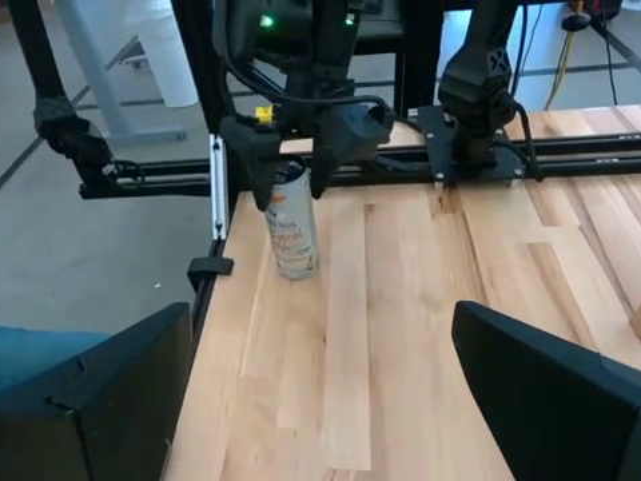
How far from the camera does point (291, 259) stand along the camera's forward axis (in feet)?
1.717

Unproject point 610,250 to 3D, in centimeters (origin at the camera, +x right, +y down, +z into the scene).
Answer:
(35.2, 1.2, 54.9)

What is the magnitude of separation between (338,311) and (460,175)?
283mm

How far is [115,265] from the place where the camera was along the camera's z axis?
1701mm

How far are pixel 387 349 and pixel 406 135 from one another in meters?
0.408

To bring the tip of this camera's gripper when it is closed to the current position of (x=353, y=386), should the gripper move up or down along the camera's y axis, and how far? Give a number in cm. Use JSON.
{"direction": "down", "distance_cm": 13.2}

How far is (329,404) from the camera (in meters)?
0.437

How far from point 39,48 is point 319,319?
53.8 centimetres

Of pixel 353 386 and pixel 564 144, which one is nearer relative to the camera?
pixel 353 386

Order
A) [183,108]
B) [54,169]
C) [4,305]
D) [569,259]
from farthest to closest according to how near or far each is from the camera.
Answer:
[183,108] → [54,169] → [4,305] → [569,259]

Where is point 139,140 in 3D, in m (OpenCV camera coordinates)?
(-1.022, -0.561, 2.357)

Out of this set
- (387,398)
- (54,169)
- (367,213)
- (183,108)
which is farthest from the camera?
(183,108)

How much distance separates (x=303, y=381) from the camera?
1.495 feet

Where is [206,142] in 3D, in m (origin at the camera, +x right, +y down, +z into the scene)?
(-0.626, -0.536, 2.316)

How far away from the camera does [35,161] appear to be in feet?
7.668

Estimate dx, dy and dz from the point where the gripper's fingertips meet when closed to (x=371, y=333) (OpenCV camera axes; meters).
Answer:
(0.055, 0.086, 0.383)

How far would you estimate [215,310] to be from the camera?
52.9cm

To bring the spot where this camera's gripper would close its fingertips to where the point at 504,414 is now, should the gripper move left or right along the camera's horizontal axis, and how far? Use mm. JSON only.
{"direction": "right", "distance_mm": 34}

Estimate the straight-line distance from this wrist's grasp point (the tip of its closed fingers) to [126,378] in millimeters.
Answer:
54

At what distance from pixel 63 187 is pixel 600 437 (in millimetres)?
2500

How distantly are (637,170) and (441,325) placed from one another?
398mm

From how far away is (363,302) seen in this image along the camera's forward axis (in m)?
0.523

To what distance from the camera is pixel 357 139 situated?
390 mm

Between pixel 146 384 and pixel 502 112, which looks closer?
pixel 146 384

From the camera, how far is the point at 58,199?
81.04 inches

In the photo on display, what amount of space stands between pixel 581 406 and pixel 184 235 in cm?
182.8
